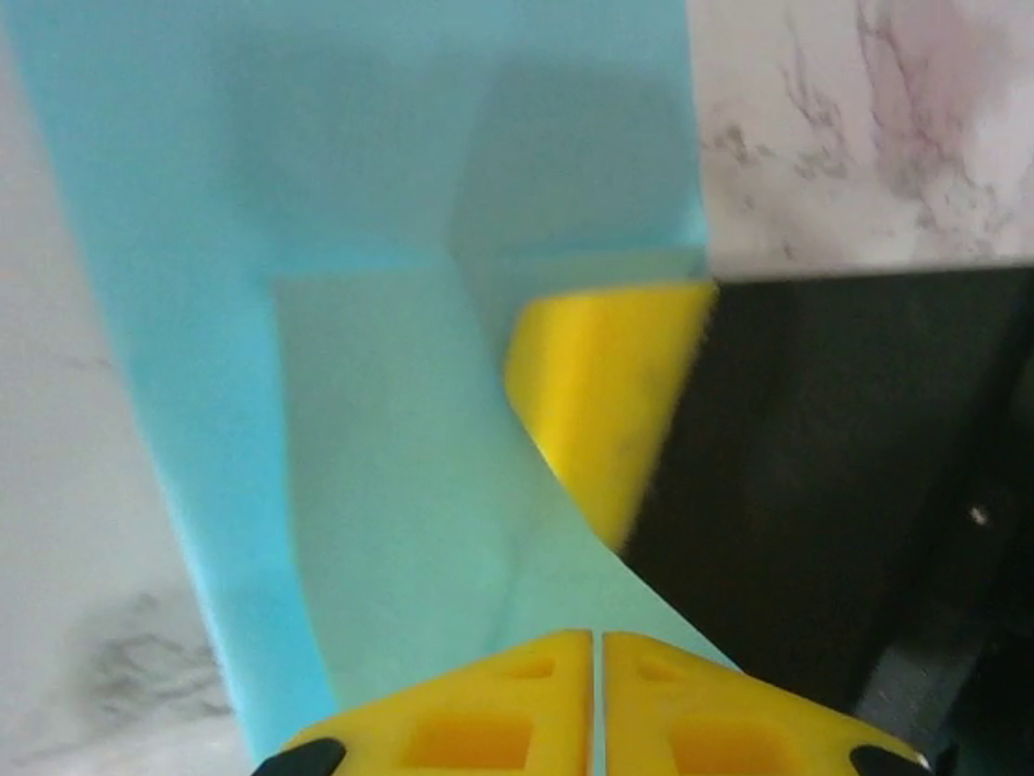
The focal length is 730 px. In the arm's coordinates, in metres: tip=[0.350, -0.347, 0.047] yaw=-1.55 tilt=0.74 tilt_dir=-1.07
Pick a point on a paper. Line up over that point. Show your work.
Paper: at (372, 279)
Going straight down, the gripper lands at: (473, 589)
Offset right in the picture ≈ -0.015 m
Offset up in the picture ≈ 0.050 m
Picture right, in the arm's axes = (cos(yaw), sin(yaw)) = (cos(-1.55), sin(-1.55)) = (0.021, -1.000)
Picture up, in the arm's axes = (-sin(yaw), cos(yaw)) = (1.000, 0.021)
Move = offset right × picture right + offset up × picture up = -0.015 × (0.021, -1.000) + 0.050 × (1.000, 0.021) = (0.050, 0.016) m
New position = tip + move = (0.350, -0.347) + (0.050, 0.016) = (0.400, -0.331) m
Length of the move = √(0.050² + 0.016²) = 0.052 m
Lined up before the move (within 0.02 m)? 0.052 ≥ 0.02, so no
